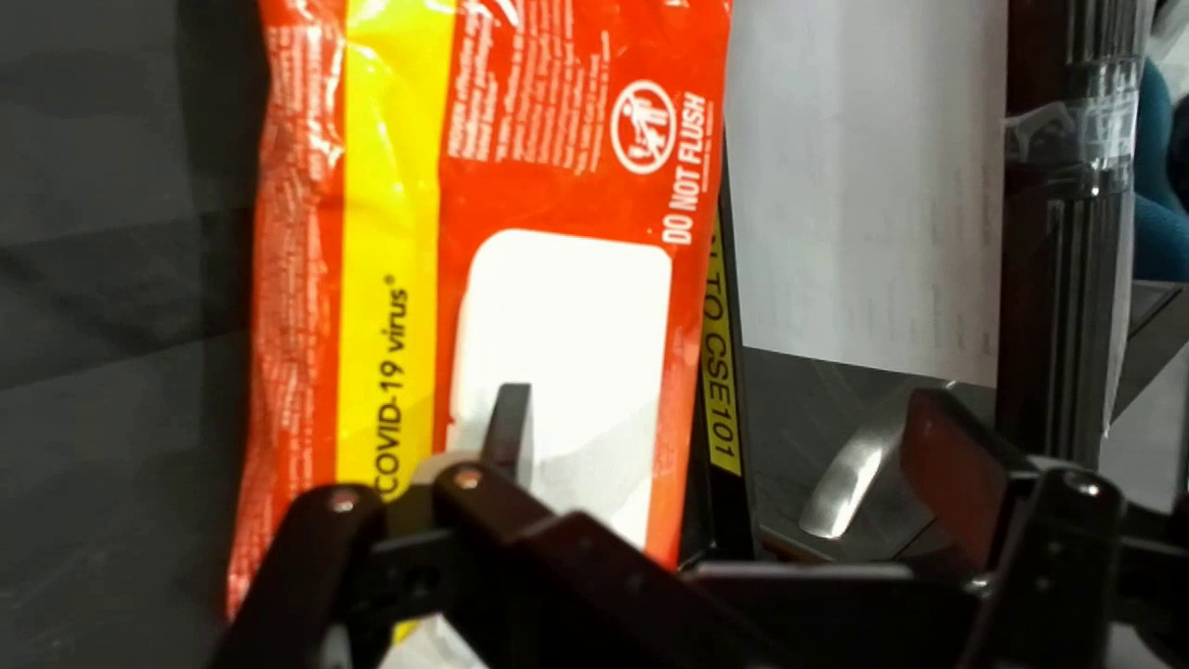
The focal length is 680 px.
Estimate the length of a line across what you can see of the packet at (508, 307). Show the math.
Real span ≈ 12.4 cm
Opposite edges: (255, 293), (701, 318)
Span in the image = √((701 - 255)² + (318 - 293)²) = 447 px
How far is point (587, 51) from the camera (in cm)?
17.1
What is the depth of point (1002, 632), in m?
0.073
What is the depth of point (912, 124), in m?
0.288
